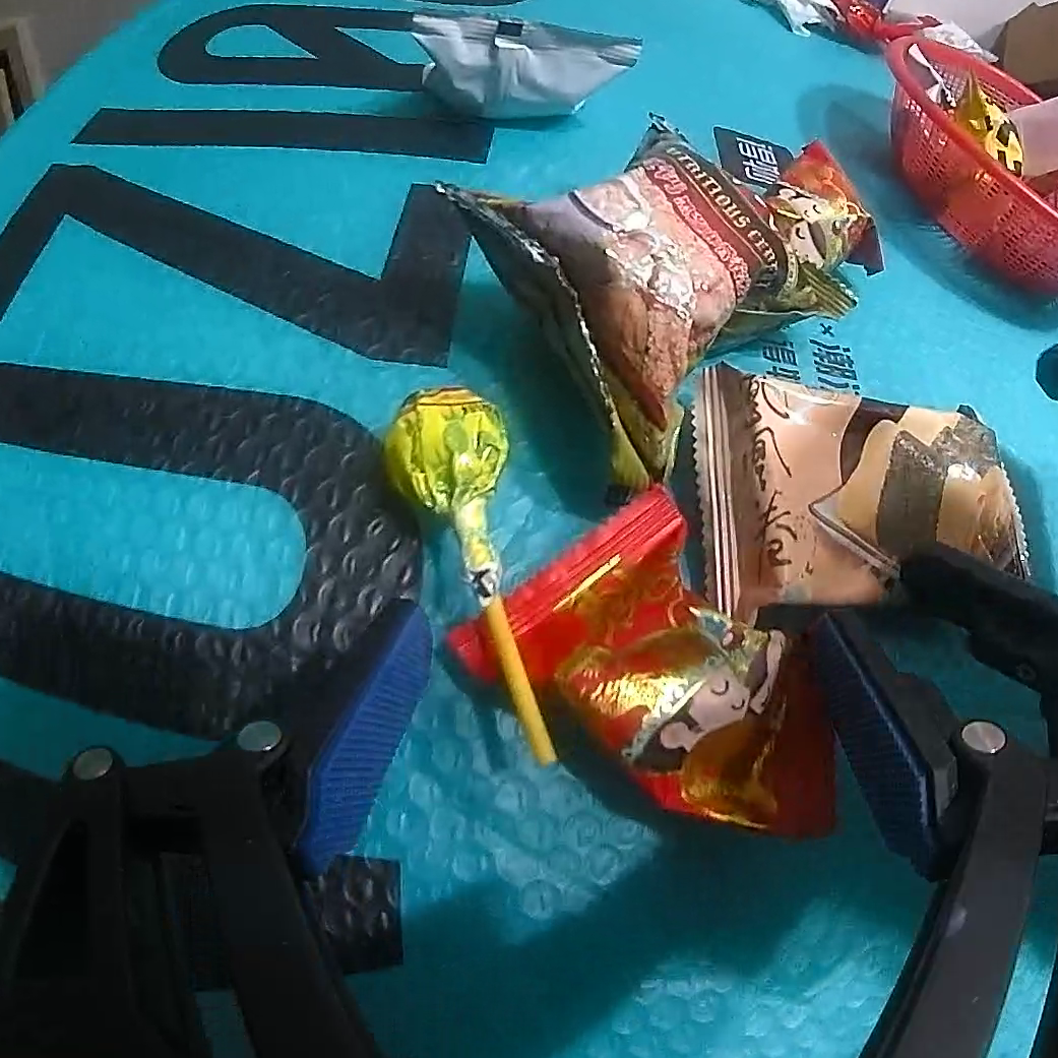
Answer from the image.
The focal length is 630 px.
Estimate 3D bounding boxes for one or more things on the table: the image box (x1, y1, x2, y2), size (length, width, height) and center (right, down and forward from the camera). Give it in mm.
brown snack bag: [439, 125, 788, 488]; [72, 59, 51]; [23, -53, 136] mm

